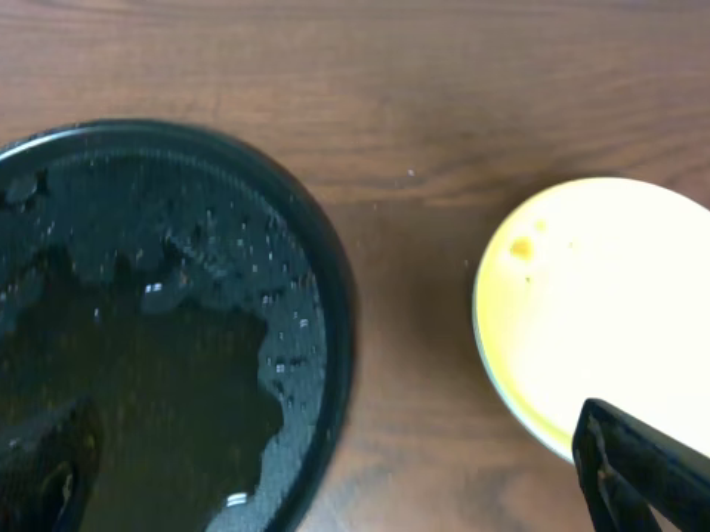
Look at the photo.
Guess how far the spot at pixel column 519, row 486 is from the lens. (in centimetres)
About 29.1 centimeters.
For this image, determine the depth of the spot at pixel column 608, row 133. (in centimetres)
About 38.6 centimeters.
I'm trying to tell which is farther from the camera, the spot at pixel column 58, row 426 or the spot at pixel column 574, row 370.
The spot at pixel column 574, row 370.
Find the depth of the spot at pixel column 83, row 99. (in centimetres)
About 39.8 centimeters.
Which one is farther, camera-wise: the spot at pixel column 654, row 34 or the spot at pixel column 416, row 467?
The spot at pixel column 654, row 34.
